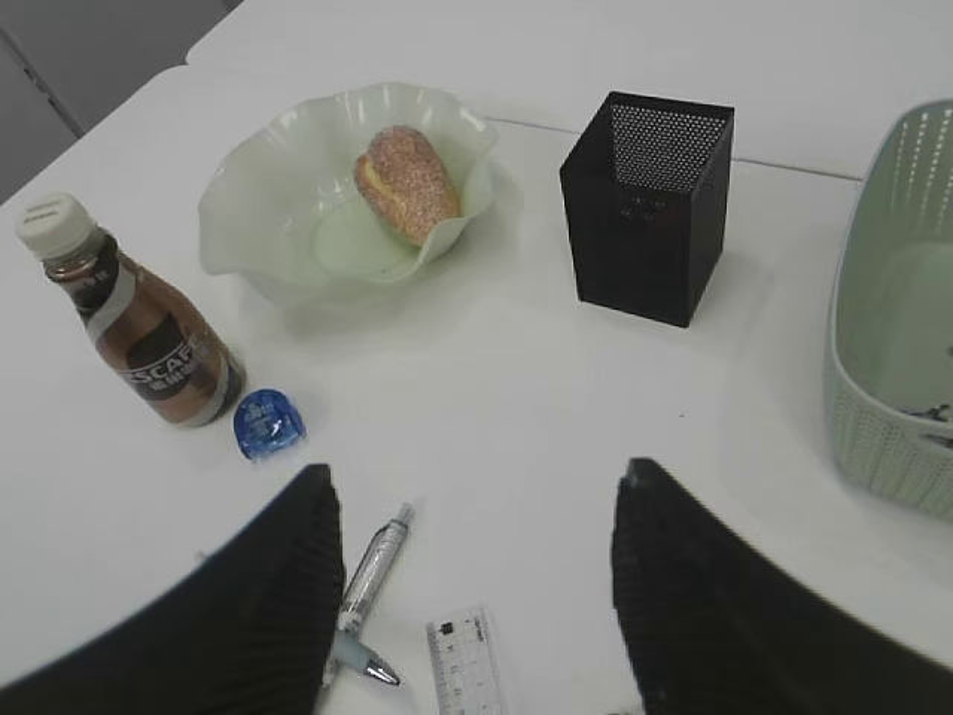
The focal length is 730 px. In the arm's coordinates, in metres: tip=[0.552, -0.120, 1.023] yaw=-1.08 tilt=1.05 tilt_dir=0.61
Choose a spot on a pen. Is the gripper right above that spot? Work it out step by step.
Pen: at (364, 574)
Where the gripper would land: (584, 706)
Gap right in the picture: about -0.106 m
Gap up in the picture: about 0.065 m
Picture right, in the arm's axes = (cos(yaw), sin(yaw)) = (cos(-1.08), sin(-1.08)) = (0.471, -0.882)
Picture up, in the arm's axes = (-sin(yaw), cos(yaw)) = (0.882, 0.471)
Move = gap right * picture right + gap up * picture up = -0.106 * (0.471, -0.882) + 0.065 * (0.882, 0.471) = (0.007, 0.124) m
New position = tip + move = (0.552, -0.120) + (0.007, 0.124) = (0.559, 0.004) m
Length of the move = sqrt(0.007^2 + 0.124^2) = 0.124 m
Lined up (within 0.02 m)? 0.124 >= 0.02, so no
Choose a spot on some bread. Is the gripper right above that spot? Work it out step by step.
Bread: at (407, 182)
Where the gripper would land: (584, 706)
Gap right in the picture: about -0.084 m
Gap up in the picture: about 0.315 m
Picture right, in the arm's axes = (cos(yaw), sin(yaw)) = (cos(-1.08), sin(-1.08)) = (0.471, -0.882)
Picture up, in the arm's axes = (-sin(yaw), cos(yaw)) = (0.882, 0.471)
Move = gap right * picture right + gap up * picture up = -0.084 * (0.471, -0.882) + 0.315 * (0.882, 0.471) = (0.238, 0.222) m
New position = tip + move = (0.552, -0.120) + (0.238, 0.222) = (0.790, 0.102) m
Length of the move = sqrt(0.238^2 + 0.222^2) = 0.325 m
Lined up (within 0.02 m)? 0.325 >= 0.02, so no
